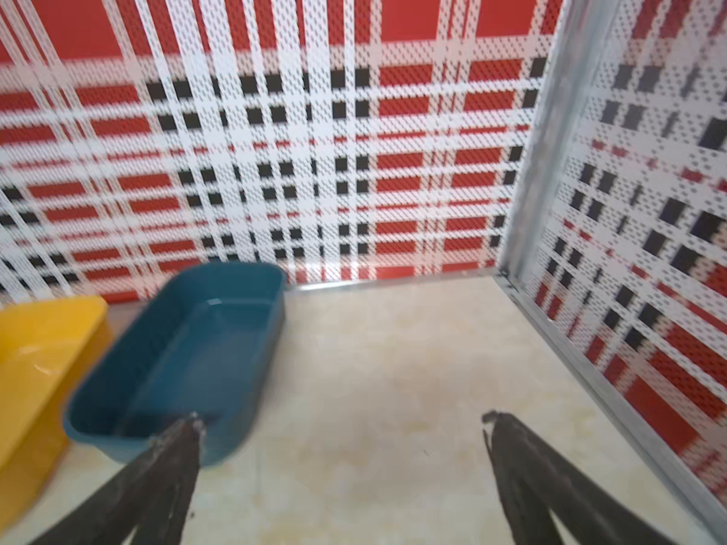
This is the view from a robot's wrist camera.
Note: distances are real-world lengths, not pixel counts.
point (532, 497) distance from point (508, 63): 18 in.
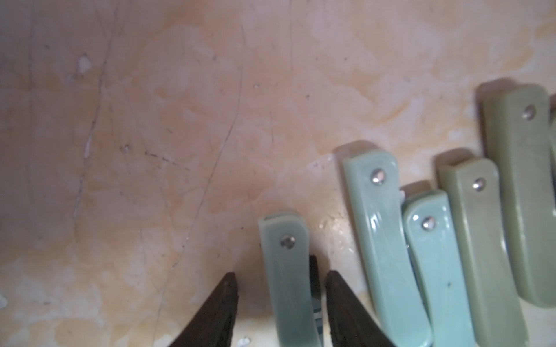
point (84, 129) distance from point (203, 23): 3 in.
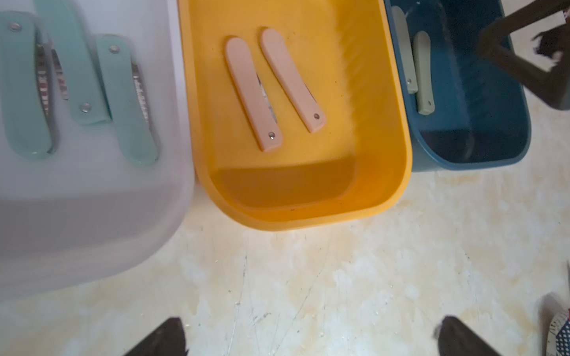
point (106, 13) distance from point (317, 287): 11 in.
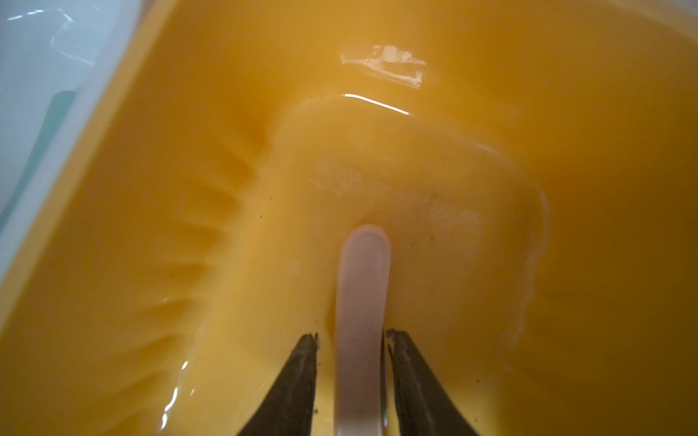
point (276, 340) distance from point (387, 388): 2 in.
